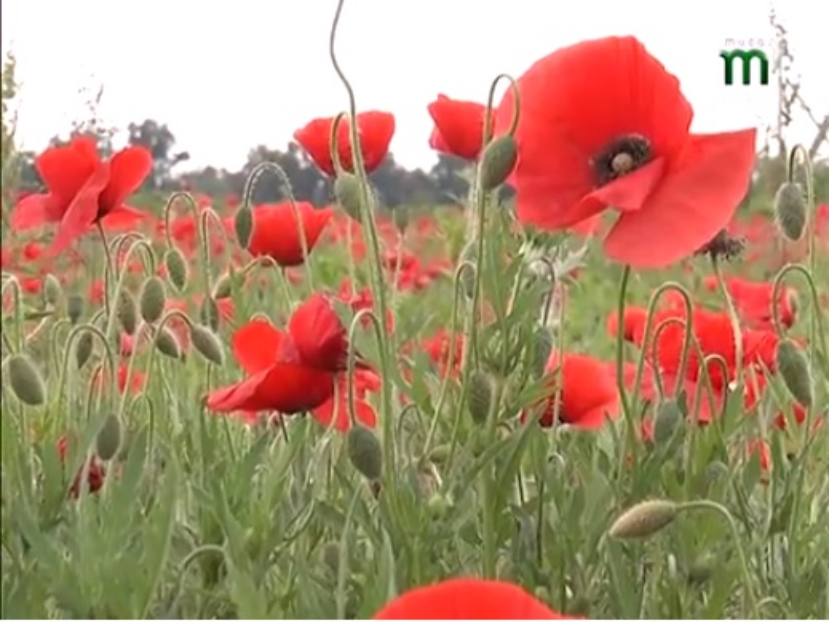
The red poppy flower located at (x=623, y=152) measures 7 centimeters across.
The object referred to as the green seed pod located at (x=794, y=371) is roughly 2 centimeters long.
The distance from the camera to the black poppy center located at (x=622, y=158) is 67 centimeters.
